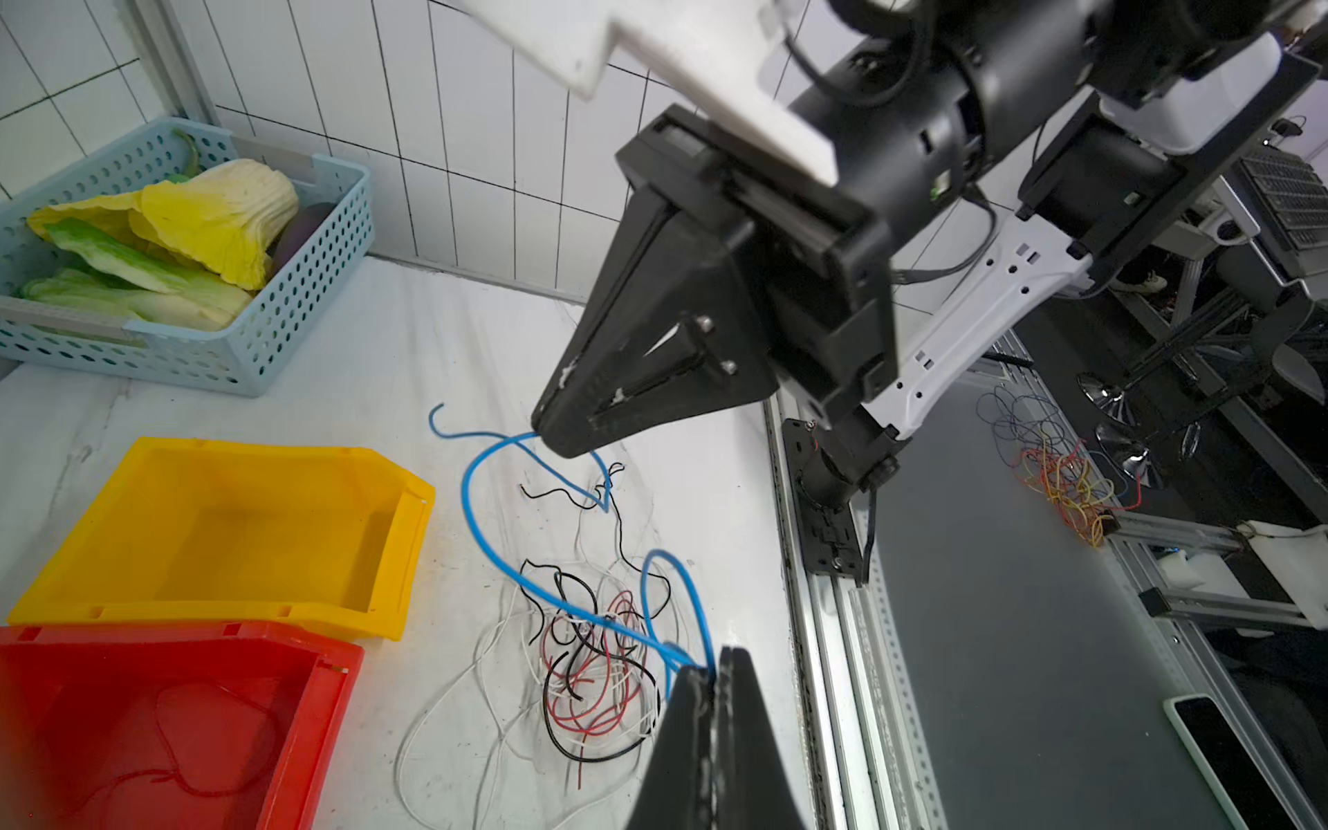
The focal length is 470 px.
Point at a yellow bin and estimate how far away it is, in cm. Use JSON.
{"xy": [218, 531], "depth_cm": 35.9}
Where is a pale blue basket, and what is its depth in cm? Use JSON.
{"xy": [237, 358], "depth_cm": 39.5}
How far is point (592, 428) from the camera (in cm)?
15.3
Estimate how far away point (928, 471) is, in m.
0.650
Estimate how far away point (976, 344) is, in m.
0.396
